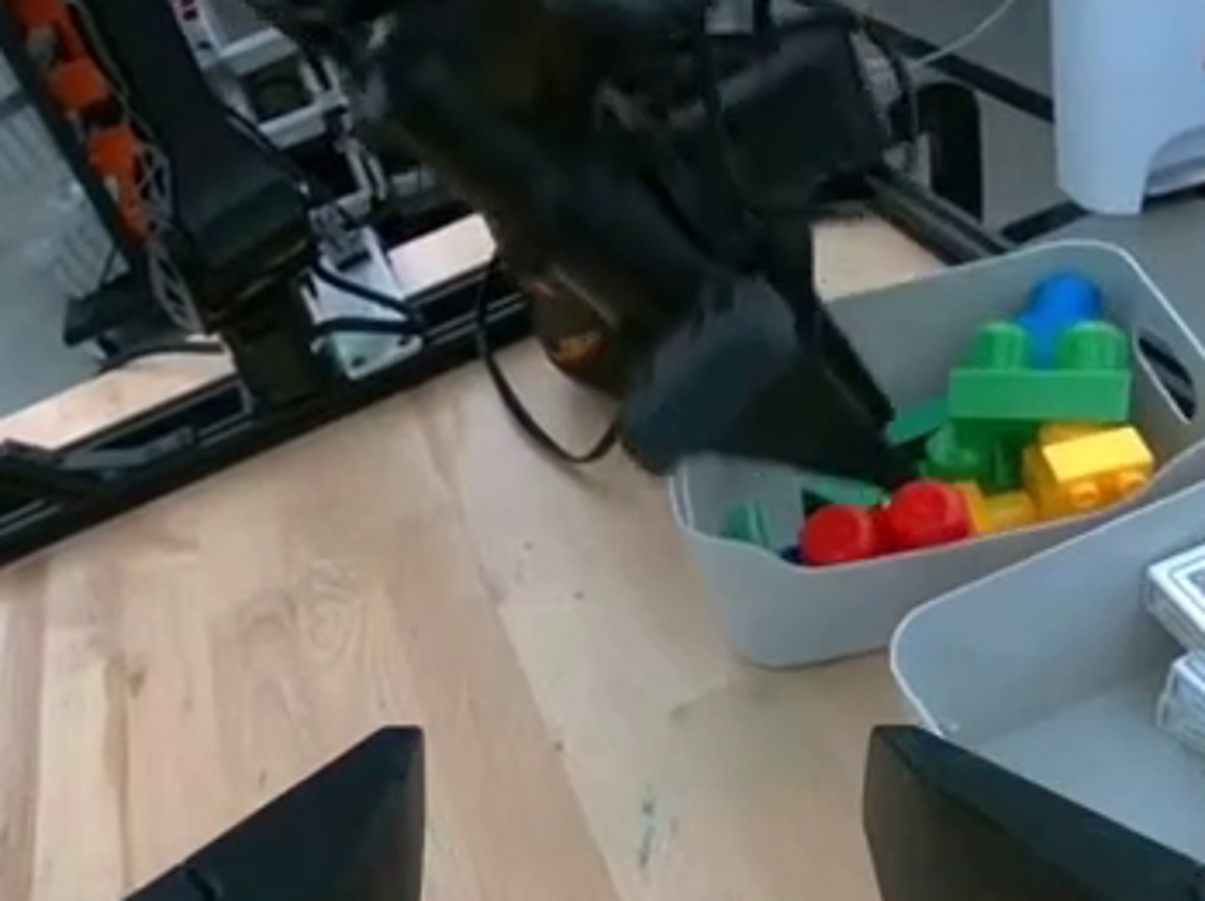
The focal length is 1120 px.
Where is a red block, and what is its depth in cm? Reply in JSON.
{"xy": [927, 516], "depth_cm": 40.4}
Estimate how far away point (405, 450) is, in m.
0.640
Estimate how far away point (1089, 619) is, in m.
0.372
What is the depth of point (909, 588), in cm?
41.1
